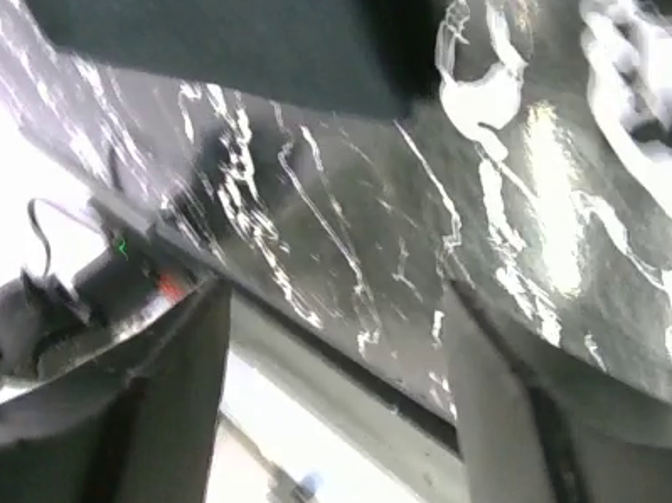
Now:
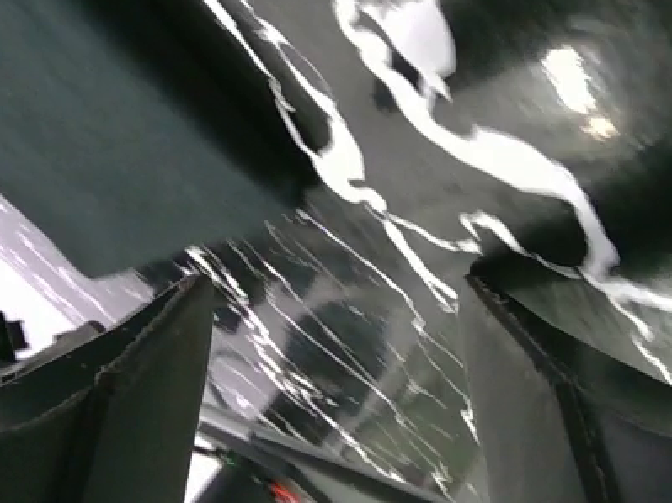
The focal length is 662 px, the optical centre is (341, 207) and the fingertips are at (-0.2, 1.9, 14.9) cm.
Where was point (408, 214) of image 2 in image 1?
[523, 173]
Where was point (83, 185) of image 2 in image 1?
out of view
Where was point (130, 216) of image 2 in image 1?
[169, 29]
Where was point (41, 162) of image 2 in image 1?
out of view
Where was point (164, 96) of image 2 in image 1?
out of view
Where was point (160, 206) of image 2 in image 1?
[222, 39]
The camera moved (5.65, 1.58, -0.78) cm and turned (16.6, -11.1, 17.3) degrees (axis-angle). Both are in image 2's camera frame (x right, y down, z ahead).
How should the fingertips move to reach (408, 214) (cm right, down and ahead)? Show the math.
In image 1: (523, 173)
Lens distortion: small
Corrected for the turn = (523, 173) rotated by (-16.6, 11.1, -17.3) degrees = (683, 291)
Disparity in x = 683 - 408 = 275 px
Pixels from centre = 683 - 341 = 342 px
Depth = (focal length * move right - pixels from centre * move ahead) / disparity = (662 * 5.65 - 342 * (-0.78)) / 275 = (3740.3 - (-266.76)) / 275 = 4007.06 / 275 = 14.6 cm
Right of the camera = (x - centre x) * depth / focal length = (408 - 341) * 14.6 / 662 = 1.5 cm
Down from the camera = (y - centre y) * depth / focal length = (214 - 207) * 14.6 / 662 = 0.2 cm
Offset = (right, down, depth) - fingertips = (1.5, 0.2, 14.6) - (-0.2, 1.9, 14.9) = (1.7, -1.7, -0.3) cm
Would closing now pinch that exact spot? maybe
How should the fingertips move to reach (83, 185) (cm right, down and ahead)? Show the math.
In image 1: out of view, so can't triangulate
Estimated depth ≈ 24.8 cm
Right of the camera = (x - centre x) * depth / focal length = (83 - 341) * 24.8 / 662 = -9.7 cm
Down from the camera = (y - centre y) * depth / focal length = (185 - 207) * 24.8 / 662 = -0.8 cm
Offset = (right, down, depth) - fingertips = (-9.7, -0.8, 24.8) - (-0.2, 1.9, 14.9) = (-9.5, -2.7, 9.9) cm
Would closing now pinch that exact spot? no
